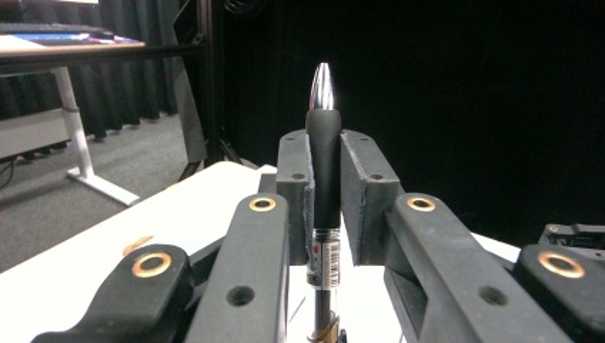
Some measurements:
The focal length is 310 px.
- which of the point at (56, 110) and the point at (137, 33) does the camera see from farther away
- the point at (137, 33)
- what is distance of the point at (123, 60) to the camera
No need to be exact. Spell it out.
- one hundred one centimetres
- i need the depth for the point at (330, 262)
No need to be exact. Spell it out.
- ten centimetres
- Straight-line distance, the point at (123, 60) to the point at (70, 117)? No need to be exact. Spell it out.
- seventy centimetres
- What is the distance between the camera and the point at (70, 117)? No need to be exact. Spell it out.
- one hundred forty-six centimetres
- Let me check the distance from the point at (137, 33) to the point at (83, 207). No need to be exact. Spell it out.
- one hundred thirty-three centimetres
